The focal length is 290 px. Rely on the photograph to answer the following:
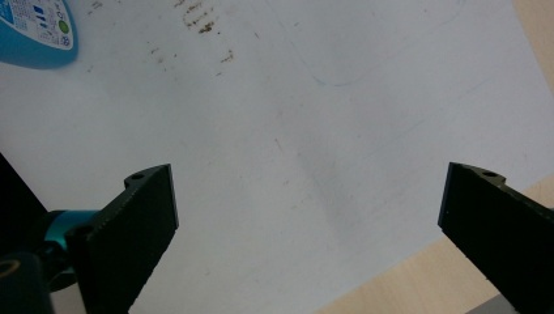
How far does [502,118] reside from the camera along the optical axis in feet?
0.960

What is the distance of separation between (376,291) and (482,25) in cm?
30.7

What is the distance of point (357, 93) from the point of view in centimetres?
28.3

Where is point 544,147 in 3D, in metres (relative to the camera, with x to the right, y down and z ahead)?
(0.284, -0.010, 0.299)

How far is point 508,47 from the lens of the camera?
282mm

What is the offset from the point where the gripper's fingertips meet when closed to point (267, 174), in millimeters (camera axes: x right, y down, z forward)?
(-18, 12, 180)

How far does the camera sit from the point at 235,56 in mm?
274

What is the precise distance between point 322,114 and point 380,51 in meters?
0.084

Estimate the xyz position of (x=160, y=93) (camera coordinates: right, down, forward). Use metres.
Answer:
(-0.114, -0.061, 0.277)

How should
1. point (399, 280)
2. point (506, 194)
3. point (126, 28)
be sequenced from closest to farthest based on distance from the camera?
point (506, 194) → point (126, 28) → point (399, 280)

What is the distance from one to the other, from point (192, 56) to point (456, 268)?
38.0 centimetres

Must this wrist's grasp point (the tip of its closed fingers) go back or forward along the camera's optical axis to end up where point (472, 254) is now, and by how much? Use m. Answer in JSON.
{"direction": "back", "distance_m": 0.027}

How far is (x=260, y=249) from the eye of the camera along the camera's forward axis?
0.304 m

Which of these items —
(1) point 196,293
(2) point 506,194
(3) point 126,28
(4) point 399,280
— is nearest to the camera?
(2) point 506,194

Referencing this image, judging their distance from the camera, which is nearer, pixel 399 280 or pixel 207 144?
pixel 207 144

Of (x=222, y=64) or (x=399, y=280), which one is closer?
(x=222, y=64)

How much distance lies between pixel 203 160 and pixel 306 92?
0.407ft

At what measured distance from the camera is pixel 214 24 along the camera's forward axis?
0.270 metres

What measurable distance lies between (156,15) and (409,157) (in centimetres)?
28.8

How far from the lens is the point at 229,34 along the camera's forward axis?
0.271 m

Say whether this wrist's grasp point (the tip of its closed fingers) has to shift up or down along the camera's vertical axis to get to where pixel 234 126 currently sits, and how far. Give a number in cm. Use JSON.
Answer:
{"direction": "up", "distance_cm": 3.7}

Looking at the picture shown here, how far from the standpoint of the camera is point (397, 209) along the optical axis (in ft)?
0.994

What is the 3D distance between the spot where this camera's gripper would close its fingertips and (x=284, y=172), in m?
0.180

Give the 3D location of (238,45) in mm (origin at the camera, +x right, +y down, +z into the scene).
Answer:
(-37, -107, 273)

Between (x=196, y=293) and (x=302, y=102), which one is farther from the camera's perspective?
(x=196, y=293)

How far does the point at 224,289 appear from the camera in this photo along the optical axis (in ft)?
1.016

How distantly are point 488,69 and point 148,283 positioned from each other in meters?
0.418
